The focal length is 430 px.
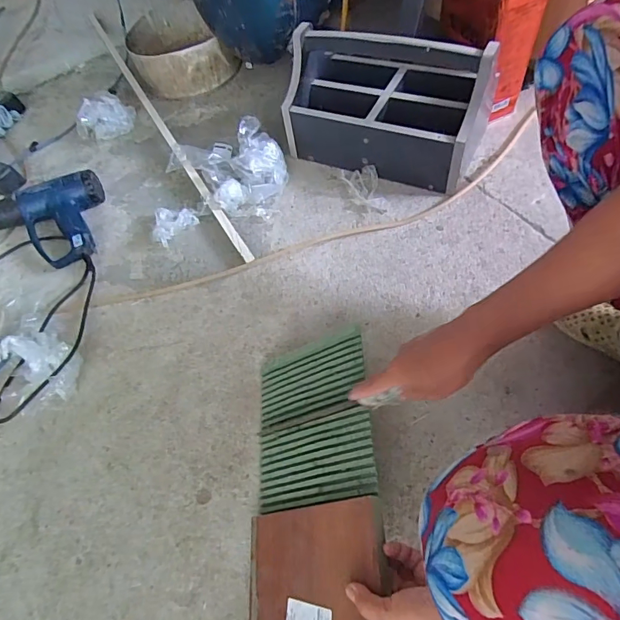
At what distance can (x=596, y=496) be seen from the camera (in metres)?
0.194

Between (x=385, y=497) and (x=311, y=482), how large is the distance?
105mm

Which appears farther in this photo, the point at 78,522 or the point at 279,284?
the point at 279,284

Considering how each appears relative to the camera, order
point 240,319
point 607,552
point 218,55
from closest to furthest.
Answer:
point 607,552
point 240,319
point 218,55

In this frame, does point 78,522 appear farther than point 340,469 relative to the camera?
Yes

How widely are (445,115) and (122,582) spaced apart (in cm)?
83.6

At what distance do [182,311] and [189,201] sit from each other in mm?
248

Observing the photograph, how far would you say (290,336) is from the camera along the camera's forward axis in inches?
26.55

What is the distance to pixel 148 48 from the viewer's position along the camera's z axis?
3.412 ft

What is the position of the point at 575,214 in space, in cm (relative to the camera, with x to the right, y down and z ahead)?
(27.5, -10.0, 45.6)

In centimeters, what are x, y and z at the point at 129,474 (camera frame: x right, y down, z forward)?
(-24.7, 22.4, 58.5)

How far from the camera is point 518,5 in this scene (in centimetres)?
68.8

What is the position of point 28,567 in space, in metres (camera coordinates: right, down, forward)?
(-0.349, 0.319, 0.527)

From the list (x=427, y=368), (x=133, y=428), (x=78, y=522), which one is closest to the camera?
(x=427, y=368)

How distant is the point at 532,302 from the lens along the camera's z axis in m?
0.361

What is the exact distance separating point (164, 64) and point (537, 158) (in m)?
0.793

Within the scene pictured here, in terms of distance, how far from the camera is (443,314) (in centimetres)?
66.7

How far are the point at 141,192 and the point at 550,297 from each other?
788 mm

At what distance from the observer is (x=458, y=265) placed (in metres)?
0.708

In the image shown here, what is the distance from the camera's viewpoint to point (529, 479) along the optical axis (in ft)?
0.666

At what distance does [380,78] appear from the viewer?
0.815m

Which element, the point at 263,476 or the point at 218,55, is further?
the point at 218,55

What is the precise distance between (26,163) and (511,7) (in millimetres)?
986
